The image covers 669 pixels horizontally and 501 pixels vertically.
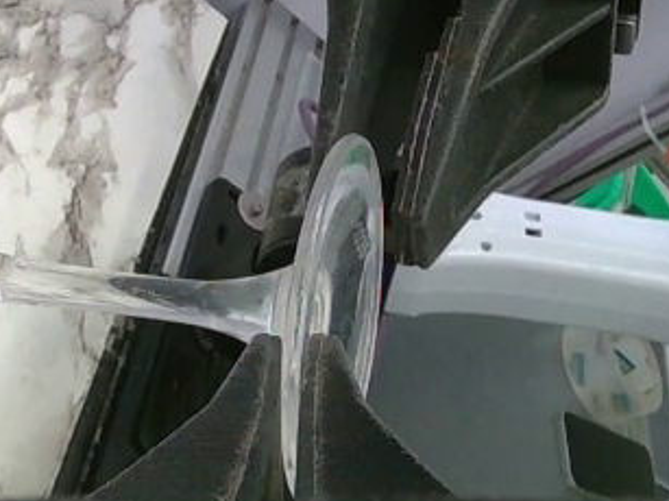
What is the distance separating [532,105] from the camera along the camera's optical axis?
0.198 meters

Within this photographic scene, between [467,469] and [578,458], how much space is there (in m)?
0.165

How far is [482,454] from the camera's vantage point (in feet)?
2.169

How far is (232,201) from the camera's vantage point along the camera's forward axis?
1.842 feet

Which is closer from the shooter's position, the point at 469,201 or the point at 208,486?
the point at 208,486

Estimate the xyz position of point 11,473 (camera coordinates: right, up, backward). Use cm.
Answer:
(-14.7, -10.2, -38.8)

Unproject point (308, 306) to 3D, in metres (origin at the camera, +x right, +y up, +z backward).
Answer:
(-0.005, -0.010, -0.152)

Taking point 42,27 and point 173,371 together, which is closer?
point 173,371

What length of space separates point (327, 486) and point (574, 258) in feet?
1.143

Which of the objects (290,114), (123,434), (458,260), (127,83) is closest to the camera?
(458,260)

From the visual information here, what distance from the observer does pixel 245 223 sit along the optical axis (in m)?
0.556

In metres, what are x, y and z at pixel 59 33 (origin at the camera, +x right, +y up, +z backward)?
(-0.169, 0.133, -0.523)

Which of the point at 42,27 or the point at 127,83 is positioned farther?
the point at 127,83

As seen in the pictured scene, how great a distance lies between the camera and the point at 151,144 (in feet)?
1.776

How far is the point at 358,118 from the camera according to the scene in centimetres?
17.2

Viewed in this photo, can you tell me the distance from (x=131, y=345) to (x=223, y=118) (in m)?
0.200

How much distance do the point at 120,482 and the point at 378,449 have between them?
0.089 feet

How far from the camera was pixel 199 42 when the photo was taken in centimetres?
62.1

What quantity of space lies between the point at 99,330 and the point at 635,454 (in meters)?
0.586

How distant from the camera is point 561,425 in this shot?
2.500ft

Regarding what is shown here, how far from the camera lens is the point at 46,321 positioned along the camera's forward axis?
0.435m

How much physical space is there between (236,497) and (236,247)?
1.523 feet

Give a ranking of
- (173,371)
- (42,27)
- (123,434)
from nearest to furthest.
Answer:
(123,434)
(173,371)
(42,27)
